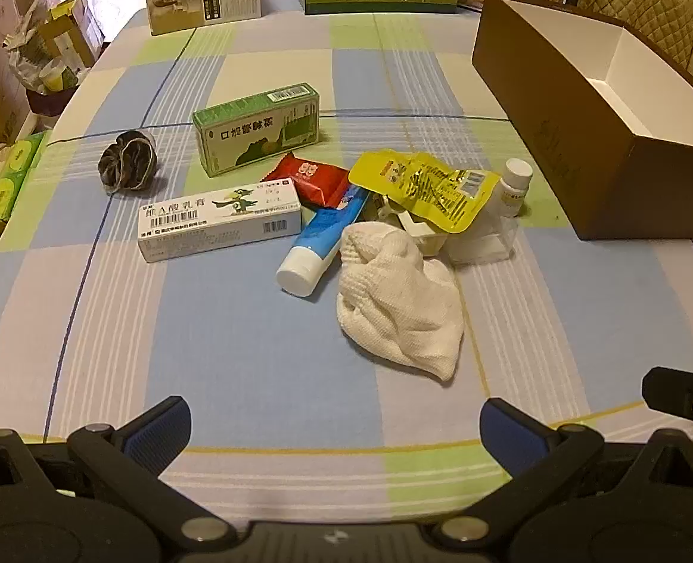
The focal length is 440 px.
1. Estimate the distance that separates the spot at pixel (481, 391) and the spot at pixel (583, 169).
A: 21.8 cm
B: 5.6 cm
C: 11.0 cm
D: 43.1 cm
A
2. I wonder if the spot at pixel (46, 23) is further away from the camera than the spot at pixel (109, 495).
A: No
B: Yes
B
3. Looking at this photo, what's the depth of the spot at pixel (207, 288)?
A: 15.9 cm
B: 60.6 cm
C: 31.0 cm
C
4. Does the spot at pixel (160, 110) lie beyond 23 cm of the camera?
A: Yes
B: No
A
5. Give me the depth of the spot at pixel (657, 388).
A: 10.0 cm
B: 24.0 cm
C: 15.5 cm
C
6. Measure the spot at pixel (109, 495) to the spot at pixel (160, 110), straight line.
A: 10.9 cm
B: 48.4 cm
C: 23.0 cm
B
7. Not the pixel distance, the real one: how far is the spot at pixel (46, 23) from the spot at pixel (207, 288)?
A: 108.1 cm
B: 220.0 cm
A
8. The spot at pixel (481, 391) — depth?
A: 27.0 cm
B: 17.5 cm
A
